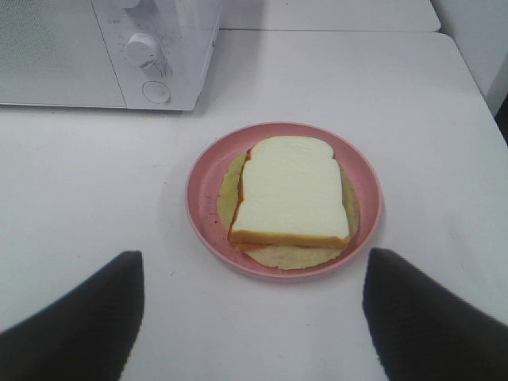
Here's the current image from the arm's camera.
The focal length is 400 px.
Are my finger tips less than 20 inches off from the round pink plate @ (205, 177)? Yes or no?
yes
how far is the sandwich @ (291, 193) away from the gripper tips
27.8 centimetres
